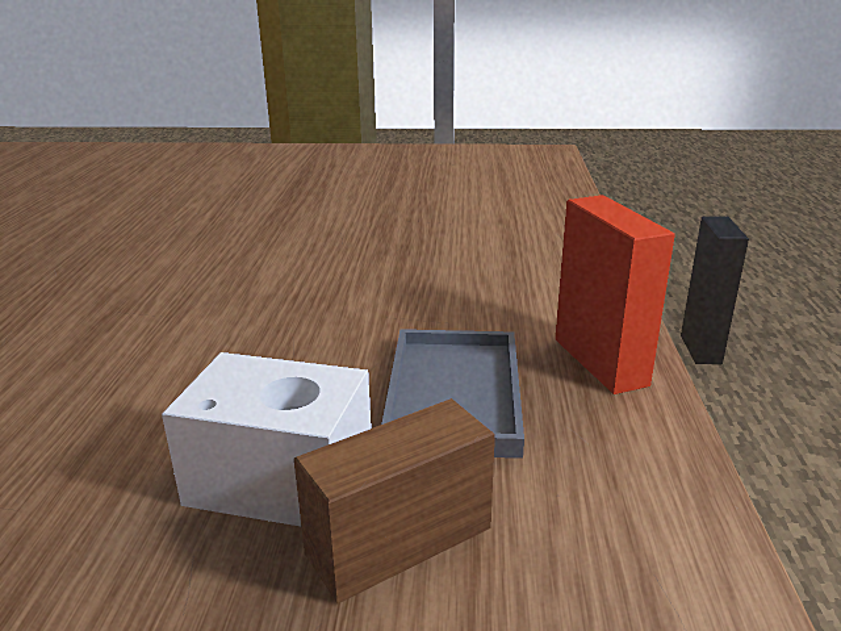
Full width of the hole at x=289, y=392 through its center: 2.6 cm
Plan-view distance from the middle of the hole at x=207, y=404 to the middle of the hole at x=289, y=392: 3.5 cm
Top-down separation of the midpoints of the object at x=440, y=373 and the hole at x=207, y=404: 13.7 cm
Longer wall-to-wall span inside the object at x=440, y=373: 10.0 cm
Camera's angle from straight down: 63°
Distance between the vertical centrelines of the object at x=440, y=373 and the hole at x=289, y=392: 10.5 cm
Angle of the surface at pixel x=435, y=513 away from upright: 0°
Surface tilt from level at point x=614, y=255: 90°
